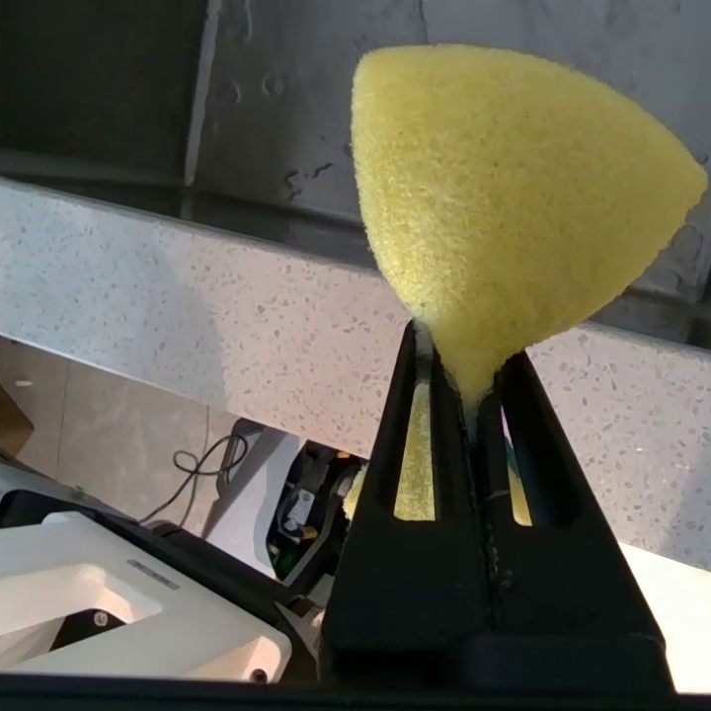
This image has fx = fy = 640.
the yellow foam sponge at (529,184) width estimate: 0.050 m
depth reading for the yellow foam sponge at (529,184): 0.103 m
